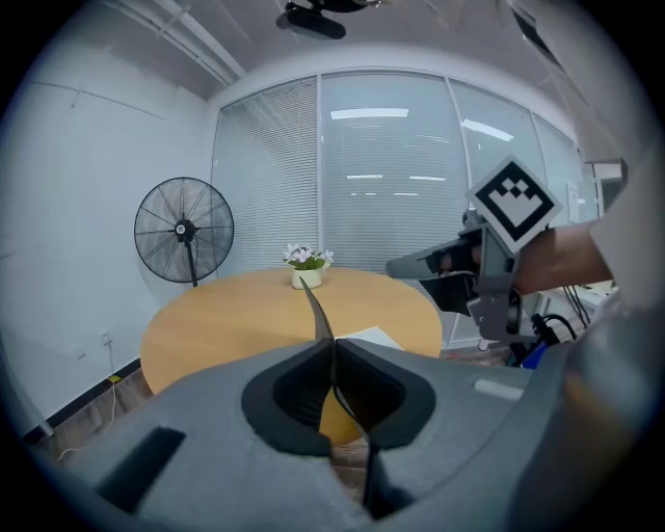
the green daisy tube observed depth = no green daisy tube visible
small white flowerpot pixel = (306, 272)
